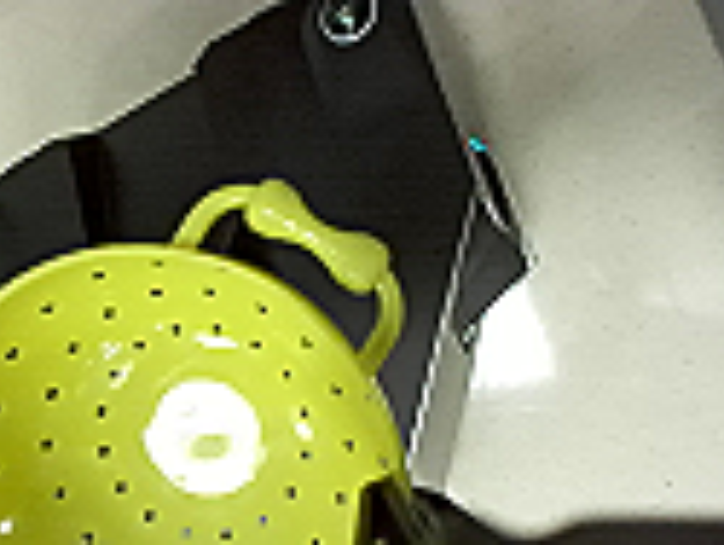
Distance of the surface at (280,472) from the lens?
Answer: About 15.9cm
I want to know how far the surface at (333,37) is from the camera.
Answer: About 46.5cm
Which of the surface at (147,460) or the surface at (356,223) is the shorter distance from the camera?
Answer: The surface at (147,460)
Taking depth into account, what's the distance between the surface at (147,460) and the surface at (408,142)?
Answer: About 34.3cm
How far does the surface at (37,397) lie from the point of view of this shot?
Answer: About 14.4cm
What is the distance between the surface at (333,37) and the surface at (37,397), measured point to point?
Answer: About 41.0cm
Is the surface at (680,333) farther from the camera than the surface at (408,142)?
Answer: Yes
